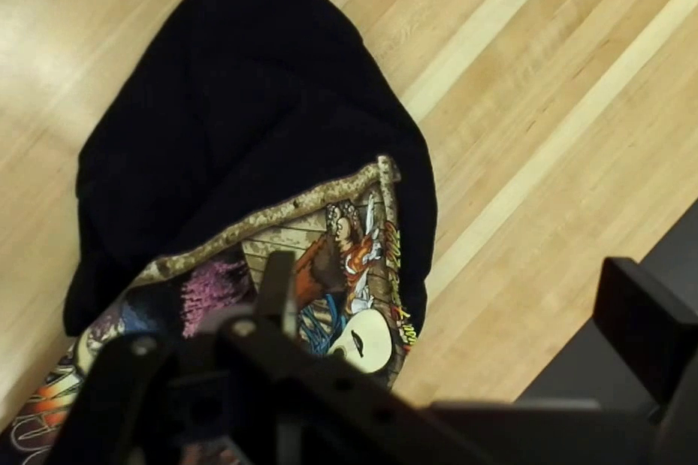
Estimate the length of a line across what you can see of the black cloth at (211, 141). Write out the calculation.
Real size ≈ 22.7 cm
Edge pixels: (85, 144), (422, 137)
Size in pixels = √((422 − 85)² + (144 − 137)²) = 337 px
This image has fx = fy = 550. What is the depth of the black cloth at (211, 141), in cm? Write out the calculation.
Distance = focal length × real size ÷ size in pixels = 550 × 22.7 ÷ 337 = 37.0 cm
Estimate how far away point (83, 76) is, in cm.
33.4
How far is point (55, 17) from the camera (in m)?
0.319
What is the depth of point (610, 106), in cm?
47.9
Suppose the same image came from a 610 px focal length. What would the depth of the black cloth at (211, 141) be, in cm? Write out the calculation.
Distance = focal length × real size ÷ size in pixels = 610 × 22.7 ÷ 337 = 41.1 cm
